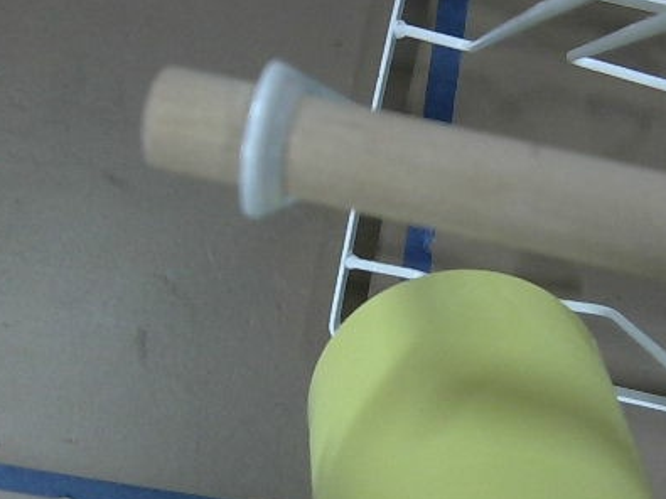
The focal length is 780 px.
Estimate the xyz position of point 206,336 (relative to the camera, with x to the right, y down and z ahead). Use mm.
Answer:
(-45, 31, 285)

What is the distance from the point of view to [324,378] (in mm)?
181

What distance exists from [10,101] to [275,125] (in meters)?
0.221

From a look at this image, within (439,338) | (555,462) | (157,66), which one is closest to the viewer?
(555,462)

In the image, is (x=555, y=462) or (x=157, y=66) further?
(x=157, y=66)

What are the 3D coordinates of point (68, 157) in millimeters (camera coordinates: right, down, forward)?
(-92, -32, 284)

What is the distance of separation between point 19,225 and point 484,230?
0.234 m

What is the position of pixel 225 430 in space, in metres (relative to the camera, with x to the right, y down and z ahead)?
(-0.039, 0.065, 0.288)

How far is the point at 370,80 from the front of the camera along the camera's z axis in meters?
0.265

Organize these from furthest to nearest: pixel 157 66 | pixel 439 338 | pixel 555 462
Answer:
pixel 157 66 > pixel 439 338 > pixel 555 462

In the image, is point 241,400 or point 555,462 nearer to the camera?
point 555,462

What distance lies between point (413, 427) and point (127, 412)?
7.18 inches

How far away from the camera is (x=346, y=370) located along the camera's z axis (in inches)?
6.68

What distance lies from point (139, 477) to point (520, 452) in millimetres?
205

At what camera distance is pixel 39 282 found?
29.1cm

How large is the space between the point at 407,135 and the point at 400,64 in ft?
0.577

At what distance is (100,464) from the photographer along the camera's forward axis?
0.972 feet

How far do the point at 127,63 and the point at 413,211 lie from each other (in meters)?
0.207

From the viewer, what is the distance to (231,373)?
0.285 meters

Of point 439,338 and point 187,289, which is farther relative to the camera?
point 187,289

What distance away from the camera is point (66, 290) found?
0.290m

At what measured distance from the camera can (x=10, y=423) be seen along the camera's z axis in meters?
0.299

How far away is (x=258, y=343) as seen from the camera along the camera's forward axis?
0.282 meters
